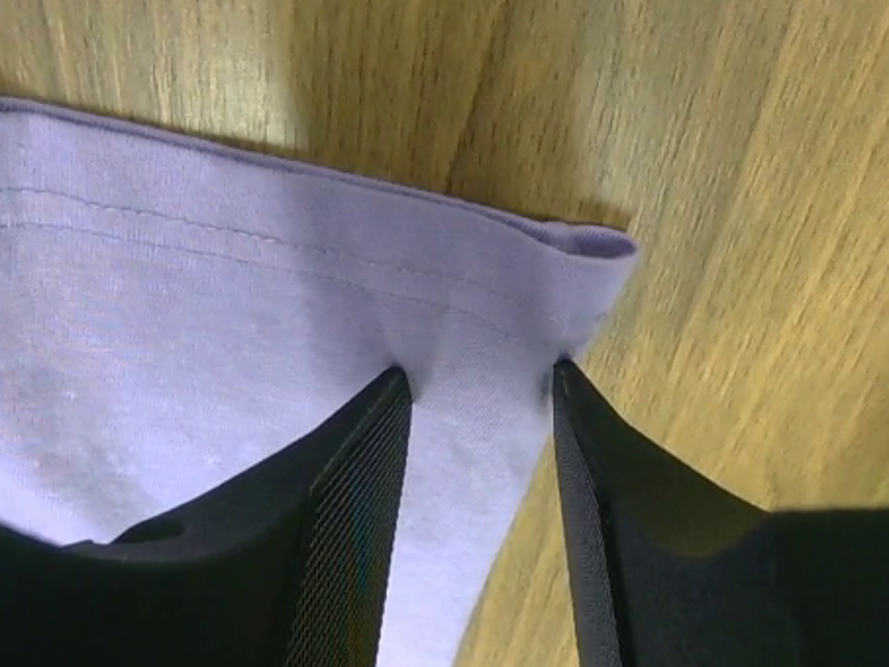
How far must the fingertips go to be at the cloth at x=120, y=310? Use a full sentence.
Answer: Right now, the cloth at x=120, y=310 is 64 mm from the gripper tips.
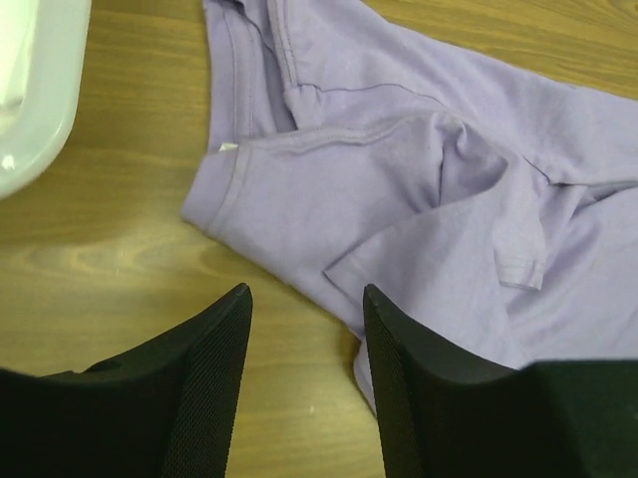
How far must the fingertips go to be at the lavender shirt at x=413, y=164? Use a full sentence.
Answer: Right now, the lavender shirt at x=413, y=164 is 129 mm from the gripper tips.
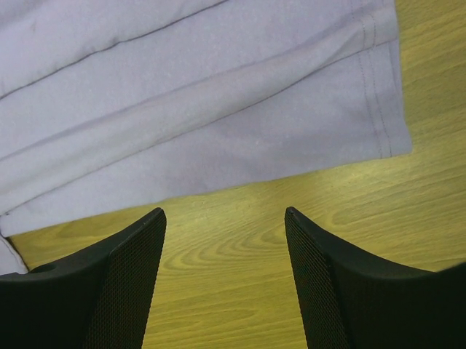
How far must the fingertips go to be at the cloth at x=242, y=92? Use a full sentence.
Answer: Right now, the cloth at x=242, y=92 is 118 mm from the gripper tips.
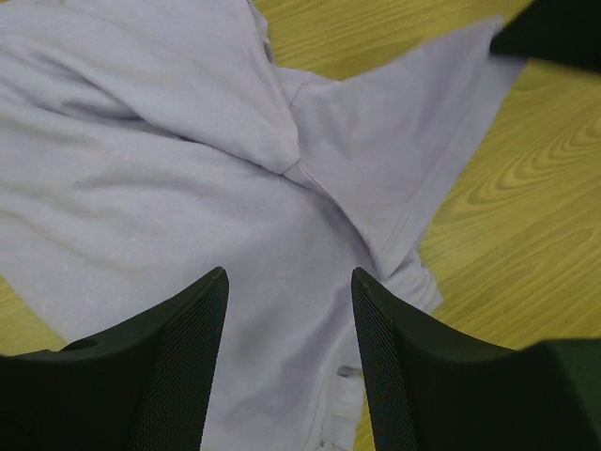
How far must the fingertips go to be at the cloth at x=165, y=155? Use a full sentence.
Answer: Right now, the cloth at x=165, y=155 is 106 mm from the gripper tips.
